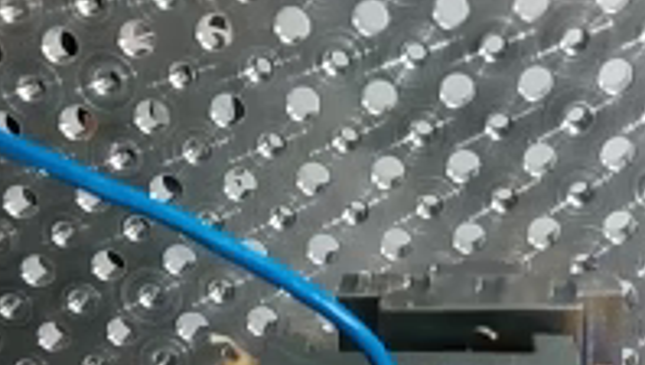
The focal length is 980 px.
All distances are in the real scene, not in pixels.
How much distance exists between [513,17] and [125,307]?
0.132 metres

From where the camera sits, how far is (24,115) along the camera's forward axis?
26.7 cm

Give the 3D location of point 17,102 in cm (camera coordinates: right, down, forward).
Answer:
(-7.9, -2.0, 26.6)

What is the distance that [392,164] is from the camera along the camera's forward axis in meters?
0.257

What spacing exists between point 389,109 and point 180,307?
0.267 feet

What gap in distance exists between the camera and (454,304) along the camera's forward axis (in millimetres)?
130

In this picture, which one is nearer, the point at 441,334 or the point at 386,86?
the point at 441,334

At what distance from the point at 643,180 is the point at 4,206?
17.1 cm

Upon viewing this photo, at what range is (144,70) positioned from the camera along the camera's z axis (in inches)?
10.20

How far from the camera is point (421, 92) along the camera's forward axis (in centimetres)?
25.1

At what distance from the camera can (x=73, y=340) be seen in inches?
11.15

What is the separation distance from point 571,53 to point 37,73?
13.6cm

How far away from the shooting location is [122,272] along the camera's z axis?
27.7 centimetres

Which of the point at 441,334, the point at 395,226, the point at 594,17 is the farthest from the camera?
the point at 395,226

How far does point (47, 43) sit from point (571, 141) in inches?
5.38

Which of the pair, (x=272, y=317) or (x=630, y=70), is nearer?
(x=630, y=70)

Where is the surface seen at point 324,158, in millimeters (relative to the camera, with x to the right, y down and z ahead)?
(0, -6, 259)

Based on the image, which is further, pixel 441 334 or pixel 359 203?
pixel 359 203

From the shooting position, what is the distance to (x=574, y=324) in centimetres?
12.7

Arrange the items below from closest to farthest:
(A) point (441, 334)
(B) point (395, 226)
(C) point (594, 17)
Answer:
(A) point (441, 334)
(C) point (594, 17)
(B) point (395, 226)

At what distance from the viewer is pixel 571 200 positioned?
25.3 cm

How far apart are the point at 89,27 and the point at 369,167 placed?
0.079m

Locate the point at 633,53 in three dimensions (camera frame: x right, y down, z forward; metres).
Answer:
(0.077, -0.032, 0.240)
